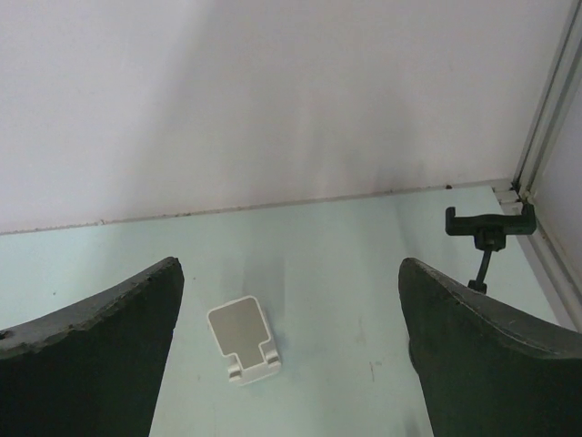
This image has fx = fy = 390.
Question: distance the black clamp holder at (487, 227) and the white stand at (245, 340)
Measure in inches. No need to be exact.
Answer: Straight line: 12 inches.

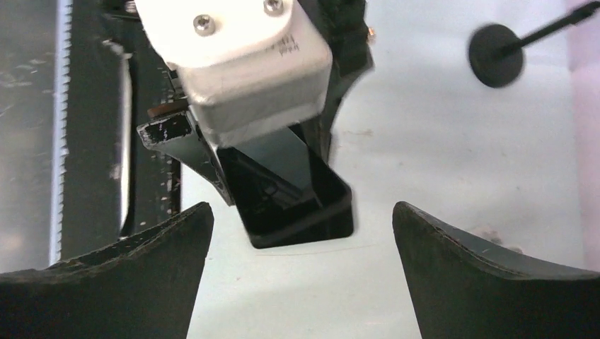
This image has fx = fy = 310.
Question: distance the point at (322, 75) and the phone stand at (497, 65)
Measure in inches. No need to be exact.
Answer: Straight line: 22 inches.

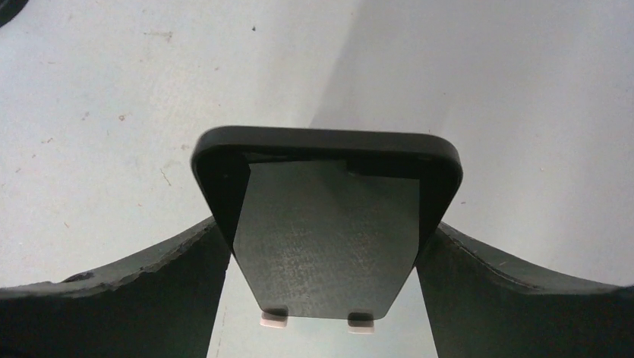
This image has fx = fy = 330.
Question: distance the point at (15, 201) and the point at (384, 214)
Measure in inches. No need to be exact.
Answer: Straight line: 11 inches.

